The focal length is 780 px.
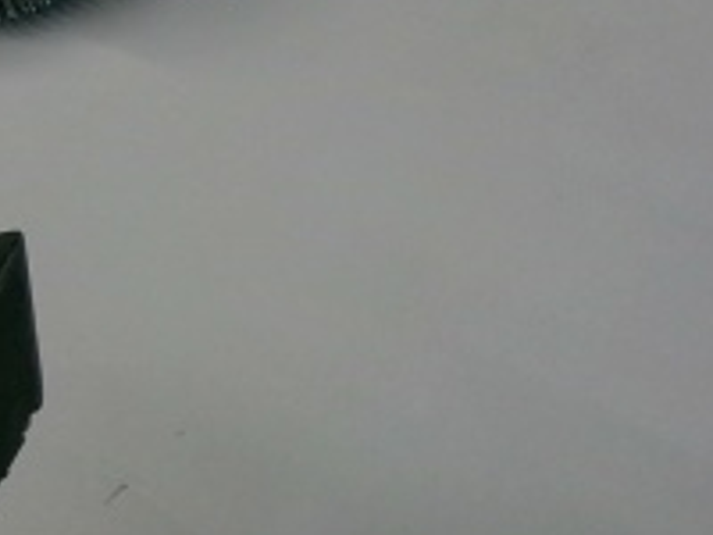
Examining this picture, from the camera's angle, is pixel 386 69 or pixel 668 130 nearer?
pixel 668 130

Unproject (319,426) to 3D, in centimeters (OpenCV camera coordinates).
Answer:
(-0.9, 3.7, 18.7)

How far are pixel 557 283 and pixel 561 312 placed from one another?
0.034ft

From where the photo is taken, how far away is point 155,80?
286mm

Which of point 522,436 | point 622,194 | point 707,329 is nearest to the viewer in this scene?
point 522,436

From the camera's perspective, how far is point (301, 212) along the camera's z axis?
0.775 feet

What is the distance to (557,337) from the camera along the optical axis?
0.20 metres

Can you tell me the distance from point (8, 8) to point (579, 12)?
24.0cm

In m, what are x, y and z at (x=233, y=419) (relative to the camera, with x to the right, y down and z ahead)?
(-0.030, 0.036, 0.188)

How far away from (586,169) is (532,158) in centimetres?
1.7

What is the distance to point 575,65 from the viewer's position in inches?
11.39

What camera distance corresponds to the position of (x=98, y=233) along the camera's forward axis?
23.1cm

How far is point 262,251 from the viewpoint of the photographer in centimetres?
22.6

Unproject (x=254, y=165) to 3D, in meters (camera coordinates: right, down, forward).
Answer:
(-0.033, -0.033, 0.251)

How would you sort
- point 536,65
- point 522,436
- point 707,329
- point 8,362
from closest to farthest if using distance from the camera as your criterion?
point 8,362 < point 522,436 < point 707,329 < point 536,65

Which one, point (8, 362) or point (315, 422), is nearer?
point (8, 362)

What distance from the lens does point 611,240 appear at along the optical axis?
8.95 inches

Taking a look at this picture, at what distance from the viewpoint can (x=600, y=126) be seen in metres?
0.26

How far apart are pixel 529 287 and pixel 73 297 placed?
4.97 inches

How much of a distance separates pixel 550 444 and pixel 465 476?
2.2cm

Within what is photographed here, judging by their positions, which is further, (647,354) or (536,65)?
(536,65)

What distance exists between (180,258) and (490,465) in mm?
104

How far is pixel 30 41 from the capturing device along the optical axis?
30.7 cm
